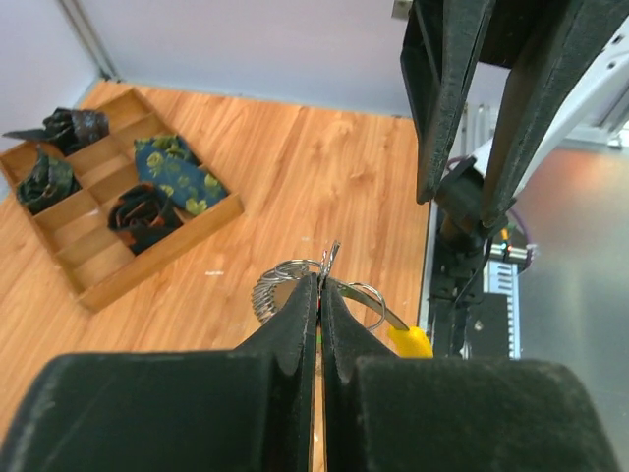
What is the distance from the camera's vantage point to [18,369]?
1.632 ft

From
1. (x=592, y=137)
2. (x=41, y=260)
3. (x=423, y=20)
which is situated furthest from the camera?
(x=592, y=137)

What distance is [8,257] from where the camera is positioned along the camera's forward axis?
0.587m

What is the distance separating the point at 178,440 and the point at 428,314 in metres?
0.523

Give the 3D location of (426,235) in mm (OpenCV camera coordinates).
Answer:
(160, -6, 584)

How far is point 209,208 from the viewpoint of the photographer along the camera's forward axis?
562 mm

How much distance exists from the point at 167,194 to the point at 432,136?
527mm

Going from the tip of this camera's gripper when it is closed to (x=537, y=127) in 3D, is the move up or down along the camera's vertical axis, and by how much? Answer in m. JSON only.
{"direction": "up", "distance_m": 0.053}

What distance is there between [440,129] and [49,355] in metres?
0.584

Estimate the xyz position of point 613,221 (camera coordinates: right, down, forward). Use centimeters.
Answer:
(45.3, -2.7, 58.6)

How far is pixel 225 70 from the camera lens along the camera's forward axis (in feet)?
2.580

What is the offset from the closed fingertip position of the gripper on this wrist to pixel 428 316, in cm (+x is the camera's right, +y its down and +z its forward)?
(14.7, 8.5, 37.0)

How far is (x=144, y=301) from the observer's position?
1.779 feet

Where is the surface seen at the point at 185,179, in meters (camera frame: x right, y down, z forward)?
(-0.208, -0.092, 0.590)

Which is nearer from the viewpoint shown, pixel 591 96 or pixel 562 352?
pixel 591 96

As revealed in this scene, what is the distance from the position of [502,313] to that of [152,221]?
0.516 metres

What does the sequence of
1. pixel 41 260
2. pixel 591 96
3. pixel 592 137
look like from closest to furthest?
1. pixel 591 96
2. pixel 41 260
3. pixel 592 137

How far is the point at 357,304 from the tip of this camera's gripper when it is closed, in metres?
0.392

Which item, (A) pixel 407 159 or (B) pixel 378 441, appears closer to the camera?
(B) pixel 378 441

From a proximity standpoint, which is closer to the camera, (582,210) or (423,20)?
(423,20)

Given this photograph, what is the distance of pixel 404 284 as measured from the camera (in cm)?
54.4

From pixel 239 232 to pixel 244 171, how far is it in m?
0.125

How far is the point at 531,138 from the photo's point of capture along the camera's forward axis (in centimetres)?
11.9

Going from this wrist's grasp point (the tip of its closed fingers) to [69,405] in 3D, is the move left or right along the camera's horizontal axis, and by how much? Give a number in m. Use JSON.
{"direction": "left", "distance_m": 0.020}

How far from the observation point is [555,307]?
1.698 feet

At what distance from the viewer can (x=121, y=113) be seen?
2.314ft

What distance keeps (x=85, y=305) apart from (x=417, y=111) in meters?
0.523
